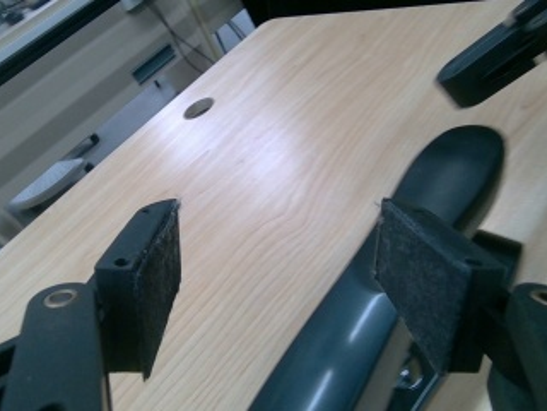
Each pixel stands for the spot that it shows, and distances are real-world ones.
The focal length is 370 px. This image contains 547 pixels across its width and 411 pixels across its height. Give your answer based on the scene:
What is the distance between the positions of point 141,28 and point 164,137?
1158 mm

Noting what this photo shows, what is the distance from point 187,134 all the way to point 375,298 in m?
0.406

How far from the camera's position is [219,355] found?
258mm

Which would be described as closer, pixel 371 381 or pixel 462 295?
pixel 462 295

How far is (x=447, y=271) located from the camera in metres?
0.075

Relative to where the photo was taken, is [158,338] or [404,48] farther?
[404,48]

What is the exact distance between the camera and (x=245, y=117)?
46.7 cm

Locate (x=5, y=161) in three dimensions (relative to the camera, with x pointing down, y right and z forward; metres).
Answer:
(-0.157, -0.959, 1.242)

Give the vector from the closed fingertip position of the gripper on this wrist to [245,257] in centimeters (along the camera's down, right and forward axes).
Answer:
(3.6, -2.4, 19.6)

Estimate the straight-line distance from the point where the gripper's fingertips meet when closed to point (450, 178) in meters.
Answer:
0.089

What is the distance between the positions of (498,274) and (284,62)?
508 mm

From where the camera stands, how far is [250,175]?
0.382 m

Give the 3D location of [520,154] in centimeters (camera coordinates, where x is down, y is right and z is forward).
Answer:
(-3.6, 17.7, 28.2)

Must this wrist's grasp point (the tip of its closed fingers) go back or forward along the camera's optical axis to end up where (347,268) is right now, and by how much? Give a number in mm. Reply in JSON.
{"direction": "forward", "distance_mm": 48}

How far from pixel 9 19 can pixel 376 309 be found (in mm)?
1688

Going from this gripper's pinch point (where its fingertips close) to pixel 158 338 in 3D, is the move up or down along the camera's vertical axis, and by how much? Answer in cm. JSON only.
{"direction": "down", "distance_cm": 2.3}

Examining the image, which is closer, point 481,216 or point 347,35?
point 481,216

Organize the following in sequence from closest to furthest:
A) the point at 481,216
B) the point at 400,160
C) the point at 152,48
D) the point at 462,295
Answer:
the point at 462,295 → the point at 481,216 → the point at 400,160 → the point at 152,48

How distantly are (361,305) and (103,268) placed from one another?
10.3cm

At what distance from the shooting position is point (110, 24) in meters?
1.348

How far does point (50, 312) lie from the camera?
6.0cm

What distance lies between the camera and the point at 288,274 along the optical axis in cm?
28.4

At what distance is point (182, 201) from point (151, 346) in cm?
33.0

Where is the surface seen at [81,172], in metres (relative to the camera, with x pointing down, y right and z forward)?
(-0.172, -0.990, 1.823)

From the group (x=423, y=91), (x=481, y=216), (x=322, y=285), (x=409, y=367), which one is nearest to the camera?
(x=481, y=216)

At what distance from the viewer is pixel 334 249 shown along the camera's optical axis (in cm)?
28.4

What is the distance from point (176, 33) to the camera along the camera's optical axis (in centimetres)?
152.4
